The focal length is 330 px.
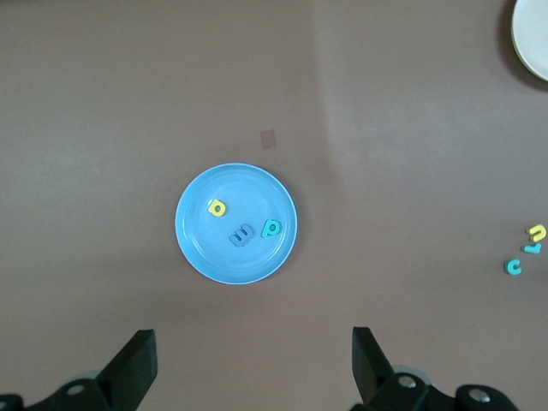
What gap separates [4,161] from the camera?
56.1 cm

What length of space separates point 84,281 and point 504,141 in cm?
74.9

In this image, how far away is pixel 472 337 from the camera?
0.564 meters

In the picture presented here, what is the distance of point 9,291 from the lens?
576 mm

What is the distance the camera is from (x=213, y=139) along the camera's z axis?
1.811ft

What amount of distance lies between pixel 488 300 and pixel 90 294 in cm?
68.5

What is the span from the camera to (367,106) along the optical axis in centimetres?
54.3

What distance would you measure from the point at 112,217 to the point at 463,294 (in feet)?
2.008

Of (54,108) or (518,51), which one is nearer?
(518,51)

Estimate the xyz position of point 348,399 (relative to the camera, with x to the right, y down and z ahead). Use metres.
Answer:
(0.125, 0.333, 0.576)

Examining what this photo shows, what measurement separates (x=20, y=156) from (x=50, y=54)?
0.178 meters

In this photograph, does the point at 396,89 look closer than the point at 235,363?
Yes

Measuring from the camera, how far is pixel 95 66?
1.796 feet

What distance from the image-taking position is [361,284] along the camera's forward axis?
563 mm

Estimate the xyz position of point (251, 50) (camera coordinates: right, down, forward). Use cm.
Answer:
(-4.2, -25.9, 54.0)

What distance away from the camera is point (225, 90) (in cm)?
54.6

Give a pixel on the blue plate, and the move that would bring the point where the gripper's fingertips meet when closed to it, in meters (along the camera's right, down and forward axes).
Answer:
[197,248], offset (-0.122, 0.004, 0.391)
